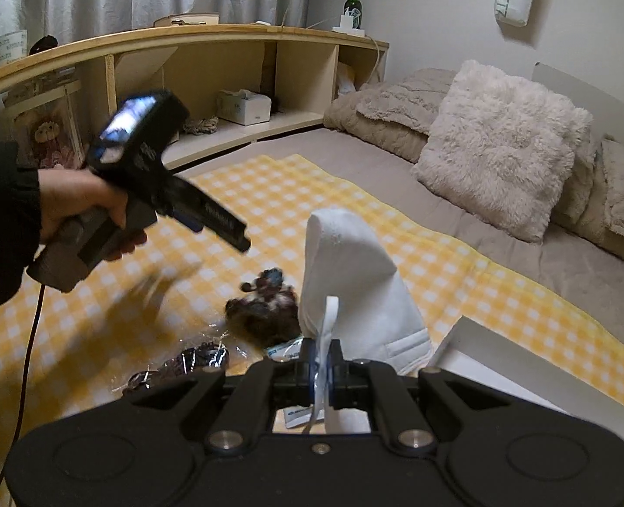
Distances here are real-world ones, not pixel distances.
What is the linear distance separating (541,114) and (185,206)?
709mm

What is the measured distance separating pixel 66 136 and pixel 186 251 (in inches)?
14.88

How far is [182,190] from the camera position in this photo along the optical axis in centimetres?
24.6

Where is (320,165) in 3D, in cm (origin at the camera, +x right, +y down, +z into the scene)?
(1.9, -20.3, 73.1)

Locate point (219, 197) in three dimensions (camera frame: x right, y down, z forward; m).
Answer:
(-0.168, -0.101, 0.566)

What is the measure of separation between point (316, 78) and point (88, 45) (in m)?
0.74

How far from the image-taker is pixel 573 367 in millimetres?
320

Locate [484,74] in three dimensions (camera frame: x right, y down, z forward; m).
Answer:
(0.411, -0.440, 0.615)

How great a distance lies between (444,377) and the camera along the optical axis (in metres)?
0.08

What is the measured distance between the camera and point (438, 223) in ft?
1.99

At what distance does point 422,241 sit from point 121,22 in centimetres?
93.1

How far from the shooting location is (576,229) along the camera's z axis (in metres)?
0.63

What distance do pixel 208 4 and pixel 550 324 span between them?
1185mm

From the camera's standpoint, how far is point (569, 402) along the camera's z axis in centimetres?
26.2

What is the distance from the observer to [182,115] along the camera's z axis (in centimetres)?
22.9

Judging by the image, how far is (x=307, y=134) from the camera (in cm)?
89.7

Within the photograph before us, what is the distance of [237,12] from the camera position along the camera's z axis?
0.85 meters

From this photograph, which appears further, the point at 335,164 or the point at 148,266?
the point at 335,164

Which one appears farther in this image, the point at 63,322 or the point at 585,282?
the point at 585,282

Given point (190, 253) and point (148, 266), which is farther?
point (190, 253)

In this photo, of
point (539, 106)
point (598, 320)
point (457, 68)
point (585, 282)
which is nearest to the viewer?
point (598, 320)

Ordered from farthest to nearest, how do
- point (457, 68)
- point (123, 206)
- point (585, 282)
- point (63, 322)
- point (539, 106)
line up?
point (457, 68), point (539, 106), point (585, 282), point (63, 322), point (123, 206)
